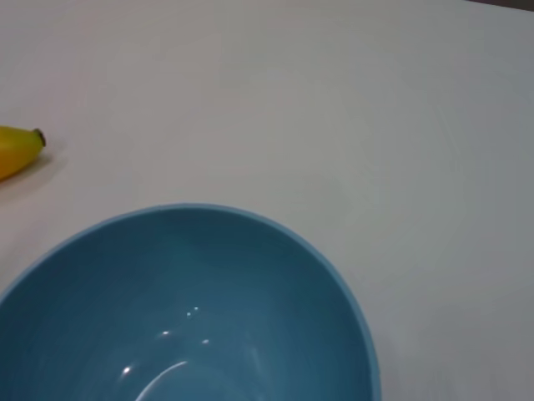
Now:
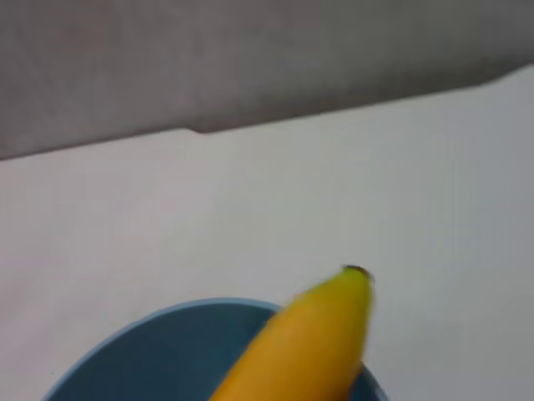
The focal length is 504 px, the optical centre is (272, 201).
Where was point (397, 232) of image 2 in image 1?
[438, 131]
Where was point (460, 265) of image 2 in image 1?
[500, 185]
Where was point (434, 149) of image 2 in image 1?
[501, 56]
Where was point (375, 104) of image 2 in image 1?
out of view
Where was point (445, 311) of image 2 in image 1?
[471, 227]
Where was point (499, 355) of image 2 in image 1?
[519, 288]
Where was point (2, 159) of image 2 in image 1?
out of view
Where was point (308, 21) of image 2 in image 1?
out of view
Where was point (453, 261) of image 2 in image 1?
[493, 179]
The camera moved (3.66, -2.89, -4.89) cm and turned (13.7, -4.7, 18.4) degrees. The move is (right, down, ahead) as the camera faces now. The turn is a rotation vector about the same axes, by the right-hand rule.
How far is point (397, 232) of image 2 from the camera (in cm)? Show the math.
Same point in image 1: (438, 131)
Lens distortion: small
With the camera's turn undone = (438, 131) rotated by (-13.7, 4.7, -18.4) degrees = (469, 194)
Disparity in x = 469 - 397 = 72 px
Pixels from centre = 469 - 272 = 197 px
Depth = (focal length * move right - pixels from centre * move ahead) / disparity = (504 * 3.66 - 197 * (-4.89)) / 72 = (1844.64 - (-963.33)) / 72 = 2807.97 / 72 = 39.0 cm
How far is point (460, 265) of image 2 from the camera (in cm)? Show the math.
Same point in image 1: (500, 185)
Lens distortion: small
With the camera's turn undone = (500, 185) rotated by (-13.7, 4.7, -18.4) degrees = (554, 225)
Disparity in x = 554 - 460 = 94 px
Pixels from centre = 554 - 272 = 282 px
Depth = (focal length * move right - pixels from centre * move ahead) / disparity = (504 * 3.66 - 282 * (-4.89)) / 94 = (1844.64 - (-1378.98)) / 94 = 3223.62 / 94 = 34.3 cm
